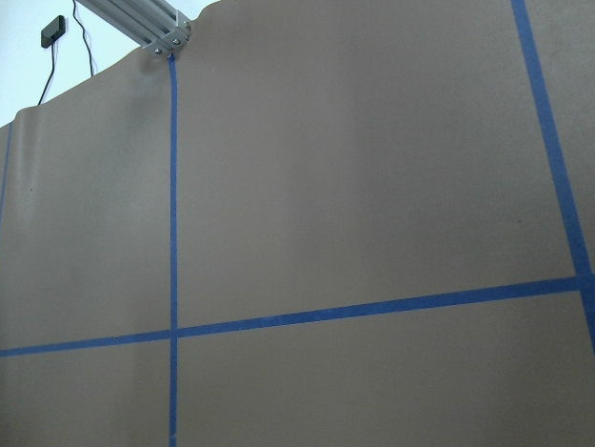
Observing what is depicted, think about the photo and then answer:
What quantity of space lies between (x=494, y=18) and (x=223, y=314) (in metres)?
0.379

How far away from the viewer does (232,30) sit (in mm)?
543

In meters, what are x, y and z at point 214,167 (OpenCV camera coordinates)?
(-0.096, -0.065, 0.511)

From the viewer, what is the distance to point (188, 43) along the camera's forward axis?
0.579m

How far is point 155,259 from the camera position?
1.733 ft

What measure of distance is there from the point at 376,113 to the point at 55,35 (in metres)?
0.878

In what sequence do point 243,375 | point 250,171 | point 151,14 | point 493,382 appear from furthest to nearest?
point 151,14 > point 250,171 > point 243,375 > point 493,382

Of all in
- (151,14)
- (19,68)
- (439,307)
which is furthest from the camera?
(19,68)

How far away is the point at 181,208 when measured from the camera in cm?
52.5

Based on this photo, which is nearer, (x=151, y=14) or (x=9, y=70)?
(x=151, y=14)

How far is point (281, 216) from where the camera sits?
451mm

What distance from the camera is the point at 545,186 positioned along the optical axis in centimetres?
33.5

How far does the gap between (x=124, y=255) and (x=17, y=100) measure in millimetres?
702

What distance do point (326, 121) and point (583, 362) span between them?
0.299 metres

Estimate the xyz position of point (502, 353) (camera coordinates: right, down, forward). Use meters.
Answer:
(0.152, 0.096, 0.327)

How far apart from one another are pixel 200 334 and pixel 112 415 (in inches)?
6.18

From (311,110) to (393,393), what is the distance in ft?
0.929

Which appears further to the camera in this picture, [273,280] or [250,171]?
[250,171]

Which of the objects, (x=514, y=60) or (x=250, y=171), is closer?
(x=514, y=60)

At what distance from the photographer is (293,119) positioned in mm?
469

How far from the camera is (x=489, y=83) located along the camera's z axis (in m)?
0.372

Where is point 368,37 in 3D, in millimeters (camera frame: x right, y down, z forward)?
(72, -187, 442)

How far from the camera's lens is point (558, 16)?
355mm
